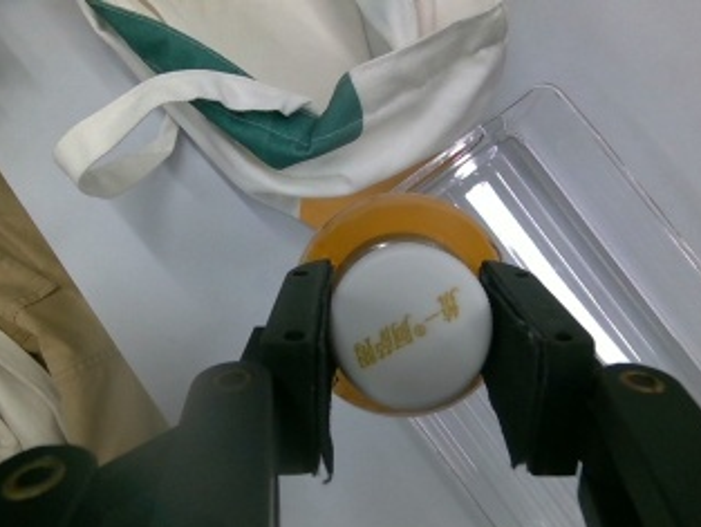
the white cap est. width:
29 millimetres
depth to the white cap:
88 millimetres
